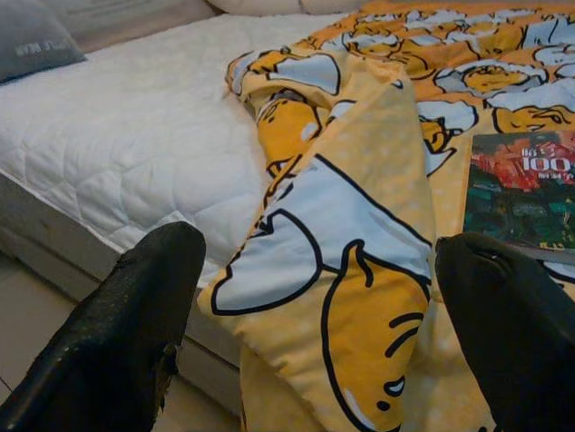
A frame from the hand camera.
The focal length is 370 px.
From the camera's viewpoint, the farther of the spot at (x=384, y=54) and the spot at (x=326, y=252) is the spot at (x=384, y=54).
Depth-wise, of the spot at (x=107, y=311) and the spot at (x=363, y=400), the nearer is the spot at (x=107, y=311).
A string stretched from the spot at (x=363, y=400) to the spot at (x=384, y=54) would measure 77.5 cm.
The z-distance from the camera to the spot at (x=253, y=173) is 51.7 cm.
